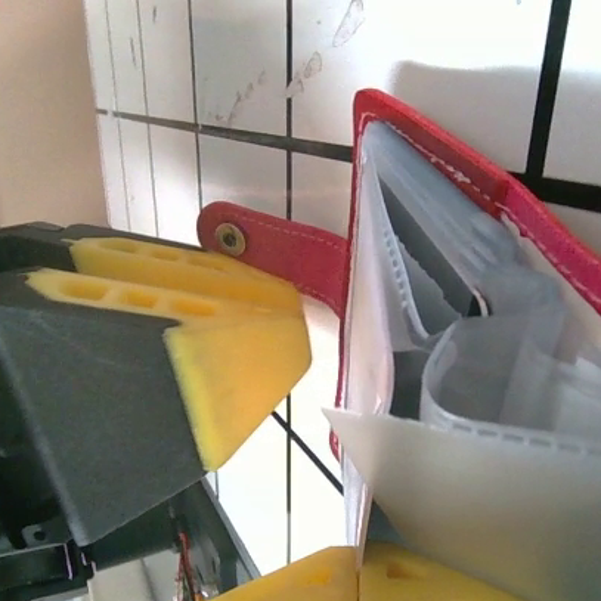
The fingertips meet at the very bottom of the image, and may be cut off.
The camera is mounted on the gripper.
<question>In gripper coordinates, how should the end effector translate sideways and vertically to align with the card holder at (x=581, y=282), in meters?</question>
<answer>Right 0.033 meters / up 0.044 meters.</answer>
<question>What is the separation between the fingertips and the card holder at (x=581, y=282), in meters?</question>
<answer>0.057 meters.</answer>
